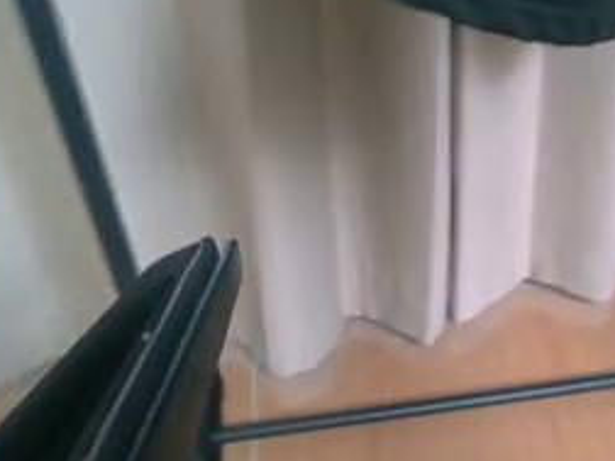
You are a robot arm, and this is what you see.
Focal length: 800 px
| 3D dist the surface at (201, 206) to the surface at (35, 354) | 35 cm. |
| the surface at (406, 201) range from camera | 101 cm. |
| distance from camera to the surface at (30, 123) | 96 cm. |
| depth of the surface at (201, 206) | 104 cm. |
| distance the surface at (406, 201) to the surface at (420, 254) | 8 cm. |
